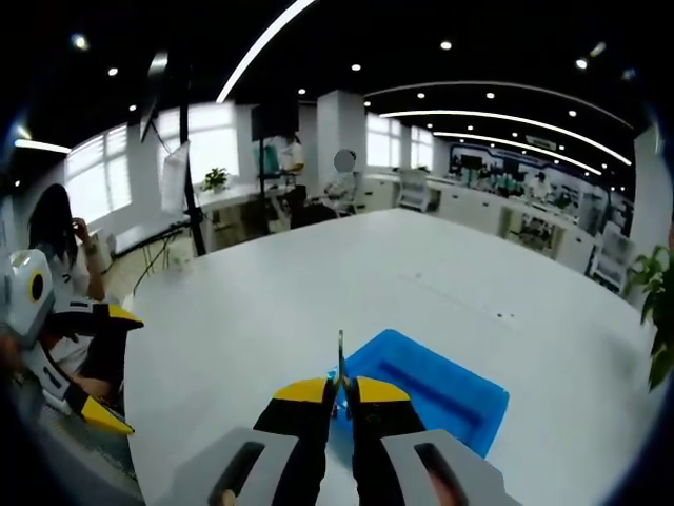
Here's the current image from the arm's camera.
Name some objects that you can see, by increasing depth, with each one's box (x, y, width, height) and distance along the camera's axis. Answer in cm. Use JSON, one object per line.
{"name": "blue plastic tray", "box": [333, 329, 176, 129], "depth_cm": 20.5}
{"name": "white cabinet", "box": [438, 188, 64, 47], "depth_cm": 202.9}
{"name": "green potted plant", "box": [202, 168, 27, 24], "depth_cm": 246.2}
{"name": "white office chair", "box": [397, 169, 34, 44], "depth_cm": 263.4}
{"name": "white cabinet", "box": [361, 178, 36, 34], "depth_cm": 313.5}

